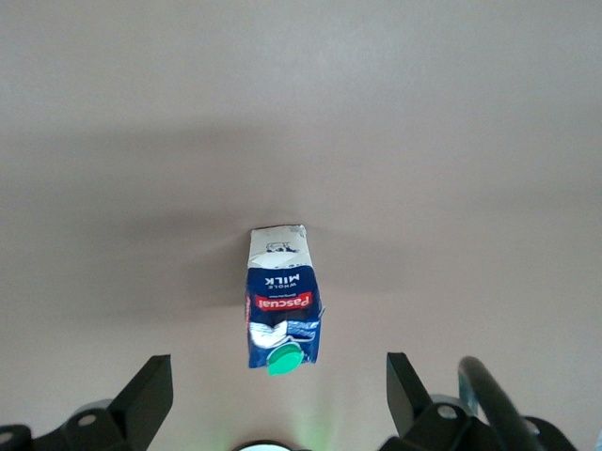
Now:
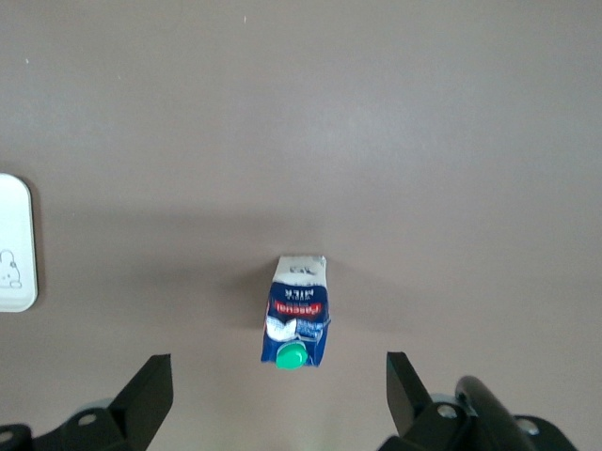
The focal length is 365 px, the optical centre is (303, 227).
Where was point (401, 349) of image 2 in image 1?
[392, 309]
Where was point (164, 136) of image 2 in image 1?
[82, 94]
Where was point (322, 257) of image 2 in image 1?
[300, 226]
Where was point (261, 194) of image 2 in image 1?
[219, 157]
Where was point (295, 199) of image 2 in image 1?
[262, 160]
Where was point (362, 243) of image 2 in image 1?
[345, 204]
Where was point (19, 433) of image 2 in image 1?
on the gripper
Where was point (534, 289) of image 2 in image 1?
[533, 235]
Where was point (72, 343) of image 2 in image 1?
[27, 345]
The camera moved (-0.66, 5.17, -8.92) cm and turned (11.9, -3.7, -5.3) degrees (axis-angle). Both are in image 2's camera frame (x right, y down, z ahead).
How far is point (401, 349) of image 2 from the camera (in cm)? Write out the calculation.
In image 1: (392, 309)
Lens distortion: small
With the camera's turn undone = (392, 309) rotated by (-11.9, 3.7, 5.3) degrees = (413, 406)
Parallax in y = 406 - 349 = 57 px
Pixels from centre = 406 - 227 = 179 px
Depth = (focal length * move down - pixels from centre * move ahead) / parallax = (365 * 5.17 - 179 * (-8.92)) / 57 = (1887.05 - (-1596.68)) / 57 = 3483.73 / 57 = 61.1 cm
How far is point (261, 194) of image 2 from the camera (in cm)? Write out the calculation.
In image 1: (219, 157)
Lens distortion: small
With the camera's turn undone = (219, 157) rotated by (-11.9, 3.7, 5.3) degrees = (248, 228)
Parallax in y = 228 - 194 = 34 px
Pixels from centre = 228 - 227 = 1 px
Depth = (focal length * move down - pixels from centre * move ahead) / parallax = (365 * 5.17 - 1 * (-8.92)) / 34 = (1887.05 - (-8.92)) / 34 = 1895.97 / 34 = 55.8 cm
